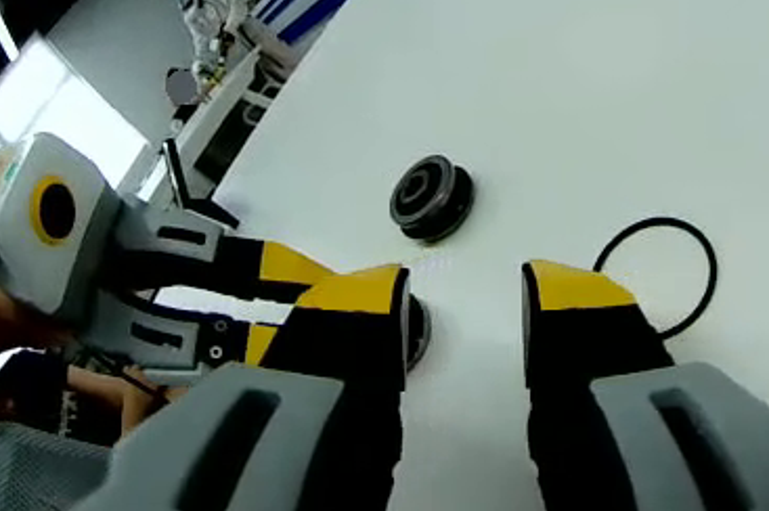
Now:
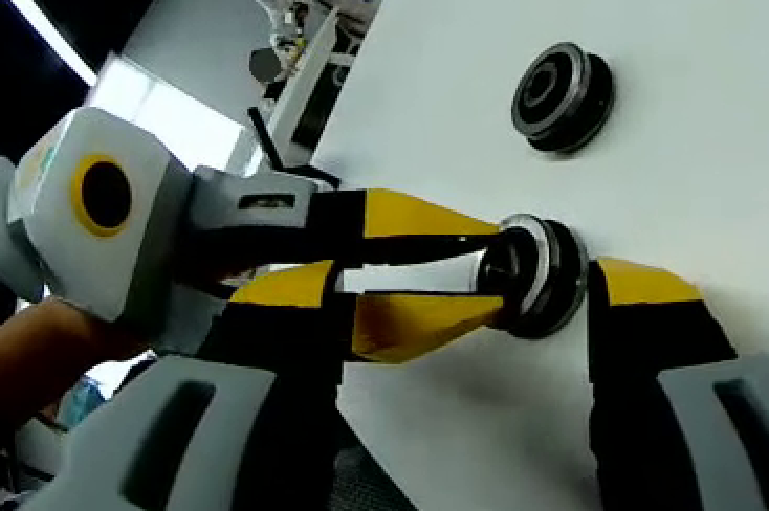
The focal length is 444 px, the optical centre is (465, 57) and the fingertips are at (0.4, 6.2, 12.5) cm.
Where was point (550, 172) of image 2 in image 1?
[414, 256]
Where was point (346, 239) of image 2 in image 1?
[244, 277]
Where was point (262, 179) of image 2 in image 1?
[178, 214]
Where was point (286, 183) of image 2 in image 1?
[197, 222]
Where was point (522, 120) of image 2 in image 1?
[397, 211]
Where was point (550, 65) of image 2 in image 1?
[423, 172]
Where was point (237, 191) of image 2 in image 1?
[157, 222]
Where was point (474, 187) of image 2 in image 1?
[352, 254]
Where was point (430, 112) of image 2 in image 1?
[327, 182]
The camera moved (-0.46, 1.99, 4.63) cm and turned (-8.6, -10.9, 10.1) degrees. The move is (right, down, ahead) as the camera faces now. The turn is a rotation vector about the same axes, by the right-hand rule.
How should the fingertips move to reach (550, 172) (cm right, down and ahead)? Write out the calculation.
Same point in image 1: (414, 256)
Lens distortion: too large to triangulate
Depth by eye ≈ 17.4 cm
Right of the camera ≈ 3.4 cm
Down from the camera ≈ 4.7 cm
From the fingertips = (right, down, depth) - fingertips = (3.4, 4.7, 17.4) - (0.4, 6.2, 12.5) = (3.0, -1.5, 4.9) cm
Between the fingers? no
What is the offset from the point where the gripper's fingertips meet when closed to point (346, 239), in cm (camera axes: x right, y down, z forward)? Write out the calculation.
Same point in image 1: (244, 277)
Lens distortion: too large to triangulate
Depth by eye ≈ 13.9 cm
Right of the camera ≈ -4.1 cm
Down from the camera ≈ 6.2 cm
From the fingertips = (right, down, depth) - fingertips = (-4.1, 6.2, 13.9) - (0.4, 6.2, 12.5) = (-4.5, 0.0, 1.4) cm
Between the fingers? maybe
